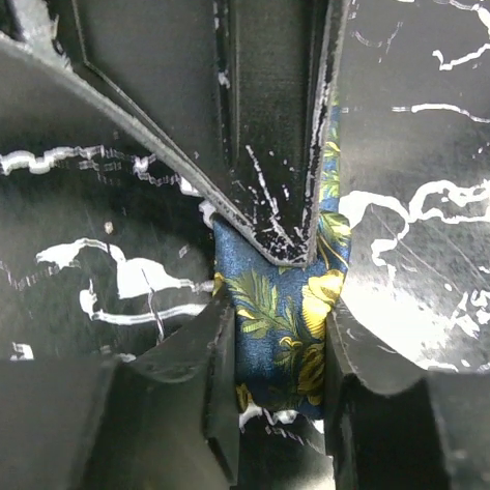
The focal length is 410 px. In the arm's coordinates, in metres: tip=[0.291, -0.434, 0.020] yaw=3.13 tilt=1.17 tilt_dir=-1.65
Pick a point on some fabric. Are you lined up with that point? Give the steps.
Fabric: pixel (284, 304)
Spot straight below the gripper: (286, 297)
Error right in the image ≈ -0.005 m
Error up in the image ≈ -0.007 m
Image right, in the arm's axes = (cos(yaw), sin(yaw)) = (cos(3.13), sin(3.13)) = (-1.000, 0.012)
Image up, in the arm's axes = (-sin(yaw), cos(yaw)) = (-0.012, -1.000)
Move = error right × image right + error up × image up = -0.005 × (-1.000, 0.012) + (-0.007) × (-0.012, -1.000) = (0.005, 0.007) m
Goal = tip + move = (0.291, -0.434) + (0.005, 0.007) = (0.296, -0.427) m
Length of the move = √(0.005² + 0.007²) = 0.009 m
Lined up (within 0.02 m)? 0.009 < 0.02, so yes
